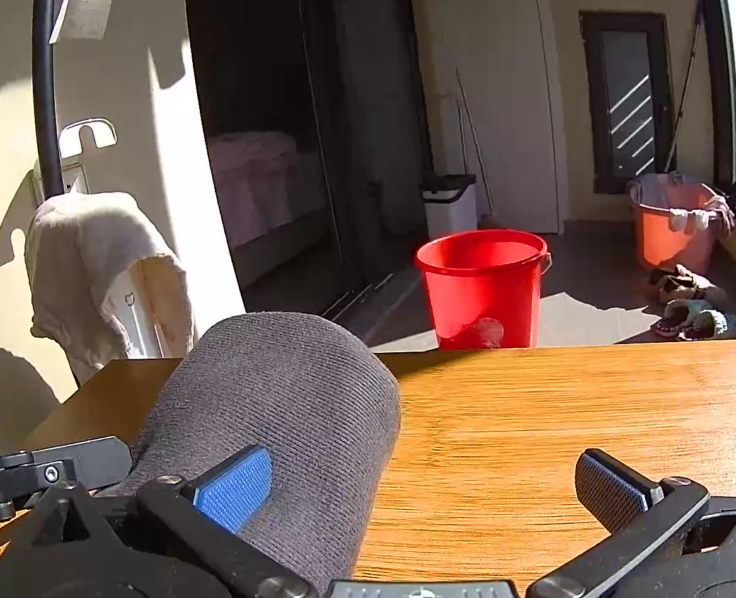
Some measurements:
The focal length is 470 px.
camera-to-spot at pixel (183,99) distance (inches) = 33.1
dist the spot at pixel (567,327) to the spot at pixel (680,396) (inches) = 48.9
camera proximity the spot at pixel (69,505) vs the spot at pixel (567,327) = spot at pixel (69,505)
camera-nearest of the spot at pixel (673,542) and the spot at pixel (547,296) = spot at pixel (673,542)
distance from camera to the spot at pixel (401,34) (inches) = 82.7
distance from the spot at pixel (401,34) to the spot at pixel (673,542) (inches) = 96.9
